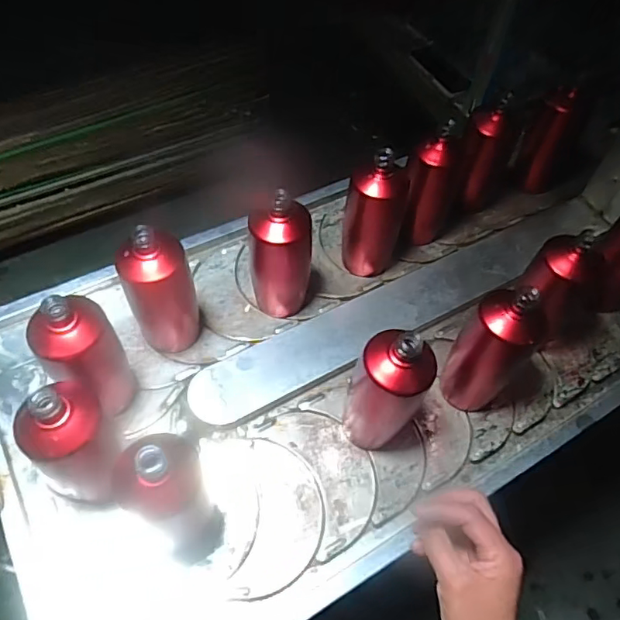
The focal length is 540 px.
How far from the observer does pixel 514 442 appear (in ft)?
2.345

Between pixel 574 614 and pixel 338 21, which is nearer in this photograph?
pixel 574 614

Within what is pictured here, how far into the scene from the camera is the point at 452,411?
28.72 inches

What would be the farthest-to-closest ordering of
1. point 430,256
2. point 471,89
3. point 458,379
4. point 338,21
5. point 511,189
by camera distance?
point 338,21, point 471,89, point 511,189, point 430,256, point 458,379

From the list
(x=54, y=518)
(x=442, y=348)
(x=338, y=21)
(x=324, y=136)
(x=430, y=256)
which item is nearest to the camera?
(x=54, y=518)

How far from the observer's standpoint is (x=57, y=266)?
5.477ft

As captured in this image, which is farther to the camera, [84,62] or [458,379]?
[84,62]

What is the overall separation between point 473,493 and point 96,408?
35.5 centimetres

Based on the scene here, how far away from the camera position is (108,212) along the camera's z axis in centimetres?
165.2

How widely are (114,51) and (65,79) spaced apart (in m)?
0.145

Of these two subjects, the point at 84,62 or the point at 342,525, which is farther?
the point at 84,62

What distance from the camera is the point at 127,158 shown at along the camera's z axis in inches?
62.44

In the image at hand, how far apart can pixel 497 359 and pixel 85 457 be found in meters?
0.484

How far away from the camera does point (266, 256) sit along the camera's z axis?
0.700 meters

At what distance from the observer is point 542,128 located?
89.9 cm

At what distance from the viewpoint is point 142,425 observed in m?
0.680

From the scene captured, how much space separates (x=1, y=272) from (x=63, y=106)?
535 millimetres

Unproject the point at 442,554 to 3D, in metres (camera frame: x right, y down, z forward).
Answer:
(0.102, 0.188, 0.414)

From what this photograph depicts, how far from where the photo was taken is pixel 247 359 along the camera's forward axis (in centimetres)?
73.6

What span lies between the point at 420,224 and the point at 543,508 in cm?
84.7

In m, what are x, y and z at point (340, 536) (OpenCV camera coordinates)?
(0.035, 0.260, 0.618)

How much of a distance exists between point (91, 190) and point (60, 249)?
0.709ft

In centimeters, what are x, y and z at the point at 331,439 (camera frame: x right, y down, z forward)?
(2.7, 16.6, 69.0)
